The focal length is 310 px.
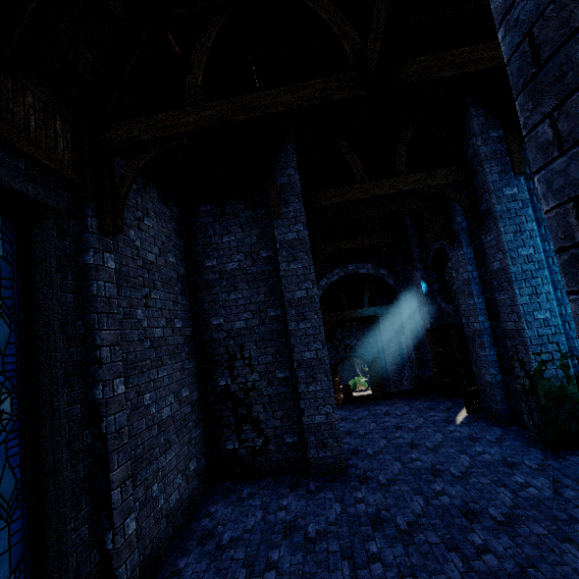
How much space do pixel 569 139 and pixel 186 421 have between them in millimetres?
7358

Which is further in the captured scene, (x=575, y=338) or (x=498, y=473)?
(x=575, y=338)

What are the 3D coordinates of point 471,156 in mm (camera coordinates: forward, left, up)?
(8224, -4646, 3404)

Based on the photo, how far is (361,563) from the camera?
4.45m

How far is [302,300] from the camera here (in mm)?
7706

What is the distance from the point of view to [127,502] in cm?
438

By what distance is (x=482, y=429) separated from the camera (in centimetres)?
867

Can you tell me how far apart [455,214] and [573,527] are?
7566 millimetres

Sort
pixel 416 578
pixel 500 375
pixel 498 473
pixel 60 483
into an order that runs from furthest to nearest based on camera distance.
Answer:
pixel 500 375, pixel 498 473, pixel 416 578, pixel 60 483

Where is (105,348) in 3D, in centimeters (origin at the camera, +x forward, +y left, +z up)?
(445, 267, -86)

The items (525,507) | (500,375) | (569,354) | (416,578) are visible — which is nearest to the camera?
(416,578)

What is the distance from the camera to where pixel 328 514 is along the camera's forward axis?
225 inches

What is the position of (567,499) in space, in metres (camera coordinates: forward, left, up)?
(5.35, -4.63, -3.50)

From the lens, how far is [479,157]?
7902 mm

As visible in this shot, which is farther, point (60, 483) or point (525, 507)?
point (525, 507)

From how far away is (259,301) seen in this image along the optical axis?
808cm

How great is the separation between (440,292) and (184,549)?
37.6ft

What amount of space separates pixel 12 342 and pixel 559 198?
16.7 feet

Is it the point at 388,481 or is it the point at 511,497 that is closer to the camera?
the point at 511,497

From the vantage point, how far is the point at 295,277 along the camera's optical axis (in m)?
7.79

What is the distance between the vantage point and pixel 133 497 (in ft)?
15.3

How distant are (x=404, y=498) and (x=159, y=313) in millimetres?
5931

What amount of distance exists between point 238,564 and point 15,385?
161 inches
